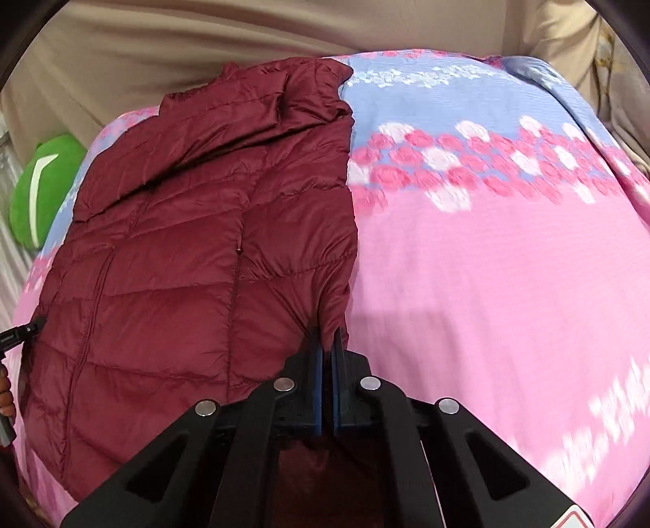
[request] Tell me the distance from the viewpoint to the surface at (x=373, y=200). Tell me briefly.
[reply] About 200 mm.
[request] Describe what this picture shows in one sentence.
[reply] A black gripper is at the edge of a dark red quilted puffer garment laid out on a pink and blue floral bedspread, with a green rounded object off to the left.
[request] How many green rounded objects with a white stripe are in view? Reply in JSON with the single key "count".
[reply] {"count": 1}
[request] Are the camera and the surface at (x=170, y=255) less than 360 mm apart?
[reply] Yes
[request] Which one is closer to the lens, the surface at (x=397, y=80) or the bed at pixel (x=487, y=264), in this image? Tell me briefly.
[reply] Looks like the bed at pixel (x=487, y=264).
